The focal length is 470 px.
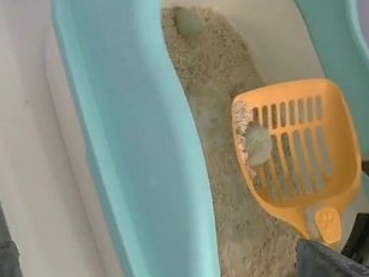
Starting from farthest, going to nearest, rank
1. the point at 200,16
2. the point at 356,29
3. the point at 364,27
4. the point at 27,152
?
the point at 364,27
the point at 200,16
the point at 356,29
the point at 27,152

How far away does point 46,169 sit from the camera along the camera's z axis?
0.41 m

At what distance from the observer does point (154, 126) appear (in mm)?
318

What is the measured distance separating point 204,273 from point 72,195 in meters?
0.16

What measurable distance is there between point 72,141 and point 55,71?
58 mm

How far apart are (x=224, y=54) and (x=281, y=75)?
76mm

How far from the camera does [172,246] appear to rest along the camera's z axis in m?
0.32

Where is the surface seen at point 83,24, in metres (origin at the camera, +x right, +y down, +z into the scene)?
(-0.075, -0.084, 0.357)

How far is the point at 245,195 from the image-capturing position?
54.6 centimetres

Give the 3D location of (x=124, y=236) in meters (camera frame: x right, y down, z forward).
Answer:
(-0.044, 0.071, 0.332)

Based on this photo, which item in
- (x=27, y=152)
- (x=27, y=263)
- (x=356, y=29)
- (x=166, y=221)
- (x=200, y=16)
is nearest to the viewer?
(x=166, y=221)

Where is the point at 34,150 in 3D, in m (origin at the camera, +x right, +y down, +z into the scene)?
(-0.133, 0.011, 0.410)

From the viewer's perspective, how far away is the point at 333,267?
0.12m

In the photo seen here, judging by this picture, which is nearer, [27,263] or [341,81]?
[27,263]

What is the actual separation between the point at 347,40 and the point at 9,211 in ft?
1.23

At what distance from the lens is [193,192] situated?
12.06 inches

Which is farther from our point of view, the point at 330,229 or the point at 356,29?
the point at 356,29

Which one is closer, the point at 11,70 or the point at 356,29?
the point at 11,70

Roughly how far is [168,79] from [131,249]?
123 millimetres

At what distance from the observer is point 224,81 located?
57.5 centimetres

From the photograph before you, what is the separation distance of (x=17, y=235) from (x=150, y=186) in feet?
0.44

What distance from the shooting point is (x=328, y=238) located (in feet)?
1.29

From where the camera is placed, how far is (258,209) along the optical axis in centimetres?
55.3
